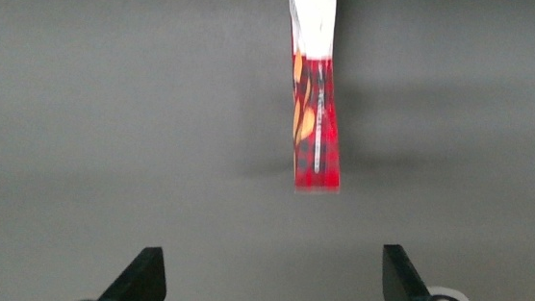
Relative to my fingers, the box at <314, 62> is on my right.
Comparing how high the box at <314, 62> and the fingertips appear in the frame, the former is higher.
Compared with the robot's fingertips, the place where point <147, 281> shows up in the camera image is lower.
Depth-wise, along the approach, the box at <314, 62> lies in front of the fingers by 6.7 in.
